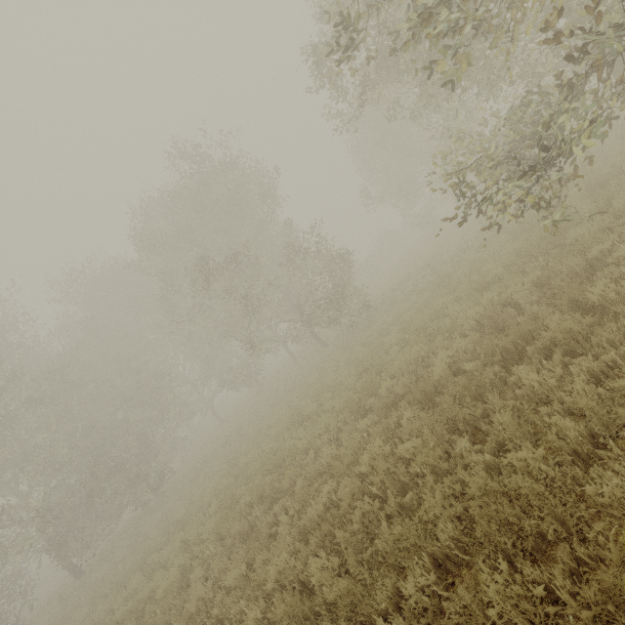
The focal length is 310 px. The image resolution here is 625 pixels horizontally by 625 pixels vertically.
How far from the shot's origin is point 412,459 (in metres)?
5.54

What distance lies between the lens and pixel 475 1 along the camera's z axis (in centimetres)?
416

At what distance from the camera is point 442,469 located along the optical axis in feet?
14.5

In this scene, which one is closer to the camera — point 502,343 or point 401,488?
point 401,488

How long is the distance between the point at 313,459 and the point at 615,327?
694cm

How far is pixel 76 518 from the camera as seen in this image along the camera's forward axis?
57.3ft

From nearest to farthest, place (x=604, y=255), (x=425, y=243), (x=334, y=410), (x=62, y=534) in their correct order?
(x=604, y=255), (x=334, y=410), (x=62, y=534), (x=425, y=243)

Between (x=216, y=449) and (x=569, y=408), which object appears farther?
(x=216, y=449)

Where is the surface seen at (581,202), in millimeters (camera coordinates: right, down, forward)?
(7197, -2939, 8359)

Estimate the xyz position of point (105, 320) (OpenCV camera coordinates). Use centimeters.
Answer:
(-1506, 61, 2278)

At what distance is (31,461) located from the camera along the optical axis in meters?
15.2

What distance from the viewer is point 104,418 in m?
19.5

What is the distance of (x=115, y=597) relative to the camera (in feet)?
33.2

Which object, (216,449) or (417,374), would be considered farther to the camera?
(216,449)

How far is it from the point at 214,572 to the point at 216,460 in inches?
402

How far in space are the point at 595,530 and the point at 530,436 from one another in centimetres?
129

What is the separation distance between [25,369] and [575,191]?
98.4 ft

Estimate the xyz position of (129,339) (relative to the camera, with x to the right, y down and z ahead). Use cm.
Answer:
(-1415, 208, 2416)

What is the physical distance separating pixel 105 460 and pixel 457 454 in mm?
20656

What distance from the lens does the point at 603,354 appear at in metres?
4.29

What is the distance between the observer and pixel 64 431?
17219 mm

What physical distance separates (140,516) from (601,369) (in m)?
26.1

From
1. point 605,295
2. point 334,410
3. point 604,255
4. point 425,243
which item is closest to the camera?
point 605,295
